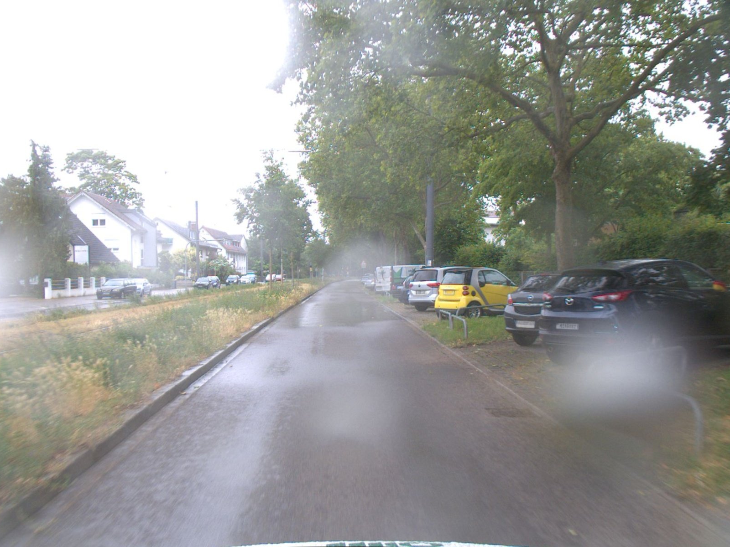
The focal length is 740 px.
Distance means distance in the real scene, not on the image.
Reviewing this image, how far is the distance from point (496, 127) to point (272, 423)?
1986cm

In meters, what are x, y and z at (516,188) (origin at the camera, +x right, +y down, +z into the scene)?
(5.49, -2.95, 26.88)

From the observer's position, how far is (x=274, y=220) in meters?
33.1

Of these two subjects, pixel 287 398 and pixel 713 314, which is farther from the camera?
pixel 713 314

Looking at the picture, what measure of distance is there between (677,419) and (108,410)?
18.2 ft

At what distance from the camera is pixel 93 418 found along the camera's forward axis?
672 centimetres

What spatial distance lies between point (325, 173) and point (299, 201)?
7956mm

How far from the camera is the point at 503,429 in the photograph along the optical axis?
23.9 feet

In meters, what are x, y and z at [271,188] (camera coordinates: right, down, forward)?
(-4.28, -3.70, 33.62)

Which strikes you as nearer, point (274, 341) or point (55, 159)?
point (274, 341)

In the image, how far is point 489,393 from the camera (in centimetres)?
931

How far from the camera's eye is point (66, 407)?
7011 mm

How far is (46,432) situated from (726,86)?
43.5ft

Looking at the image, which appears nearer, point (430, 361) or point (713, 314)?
point (713, 314)

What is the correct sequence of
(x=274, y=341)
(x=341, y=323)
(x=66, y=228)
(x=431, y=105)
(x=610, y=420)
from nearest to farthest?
(x=610, y=420) → (x=274, y=341) → (x=341, y=323) → (x=431, y=105) → (x=66, y=228)

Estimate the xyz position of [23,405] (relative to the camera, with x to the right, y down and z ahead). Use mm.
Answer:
(-2775, 1024, 5917)

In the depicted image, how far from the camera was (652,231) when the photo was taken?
72.2ft

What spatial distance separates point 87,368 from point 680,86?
12.6 metres

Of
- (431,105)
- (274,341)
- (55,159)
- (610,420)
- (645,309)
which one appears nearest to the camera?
(610,420)

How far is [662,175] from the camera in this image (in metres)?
30.3

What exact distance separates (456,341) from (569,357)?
3765 millimetres

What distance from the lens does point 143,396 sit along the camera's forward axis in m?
8.05

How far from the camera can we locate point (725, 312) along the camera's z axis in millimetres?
11120
